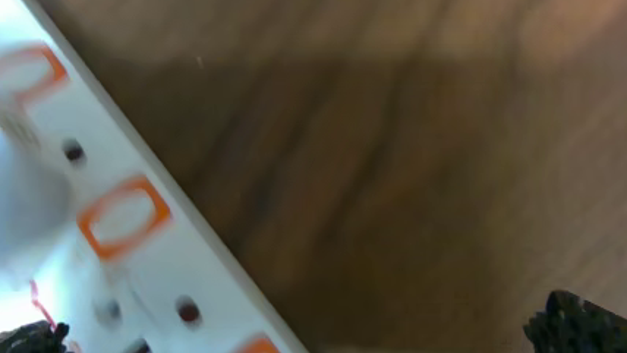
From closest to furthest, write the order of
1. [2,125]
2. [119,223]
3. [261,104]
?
[2,125] < [119,223] < [261,104]

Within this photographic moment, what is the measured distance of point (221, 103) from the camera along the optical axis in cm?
15.0

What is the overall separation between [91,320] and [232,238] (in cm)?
4.5

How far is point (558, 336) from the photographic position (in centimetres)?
8.8

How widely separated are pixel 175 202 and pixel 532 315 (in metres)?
0.101

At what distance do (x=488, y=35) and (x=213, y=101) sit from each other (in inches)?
3.41

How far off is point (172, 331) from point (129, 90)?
0.082 meters

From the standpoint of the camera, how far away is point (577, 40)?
0.143 m

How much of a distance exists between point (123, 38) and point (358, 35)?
7.9 cm

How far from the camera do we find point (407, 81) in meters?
0.146

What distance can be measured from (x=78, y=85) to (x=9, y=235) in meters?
0.053

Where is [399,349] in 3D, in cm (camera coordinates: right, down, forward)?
(2.3, 4.7, 13.2)

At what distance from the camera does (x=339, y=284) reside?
13.7cm

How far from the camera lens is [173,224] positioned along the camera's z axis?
12.6 centimetres

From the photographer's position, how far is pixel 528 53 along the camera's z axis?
0.143 metres

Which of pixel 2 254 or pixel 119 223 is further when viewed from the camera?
pixel 119 223

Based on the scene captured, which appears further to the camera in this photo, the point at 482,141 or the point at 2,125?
the point at 482,141

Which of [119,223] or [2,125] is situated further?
[119,223]

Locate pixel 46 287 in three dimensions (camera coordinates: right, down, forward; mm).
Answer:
(-70, 29, 120)

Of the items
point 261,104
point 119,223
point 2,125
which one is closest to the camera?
point 2,125

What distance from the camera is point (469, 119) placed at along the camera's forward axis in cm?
14.2

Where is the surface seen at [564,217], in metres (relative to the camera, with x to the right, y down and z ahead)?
(0.068, 0.011, 0.133)

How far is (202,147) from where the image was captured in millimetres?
148
